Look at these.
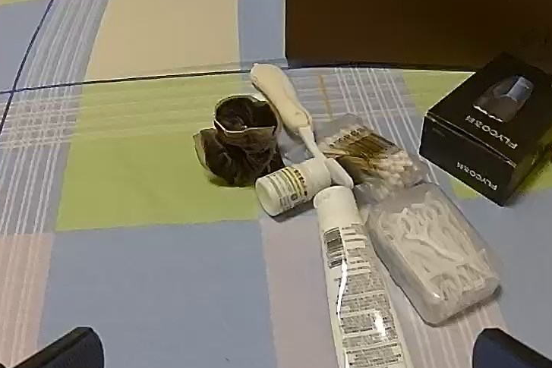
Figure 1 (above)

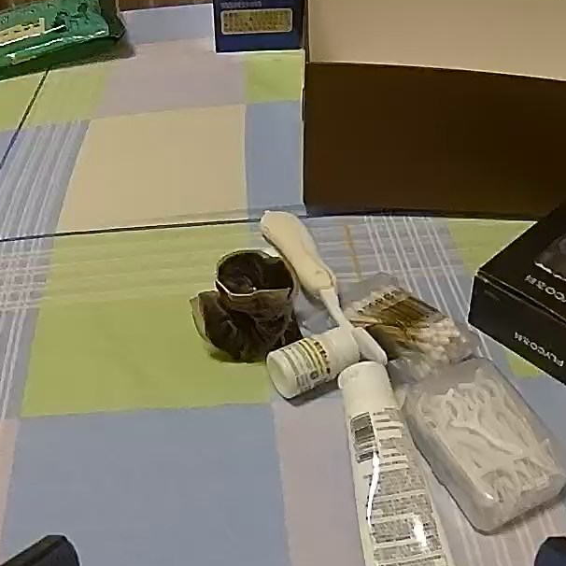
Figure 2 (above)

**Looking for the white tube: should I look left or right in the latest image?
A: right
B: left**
A

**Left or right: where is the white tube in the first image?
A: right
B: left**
A

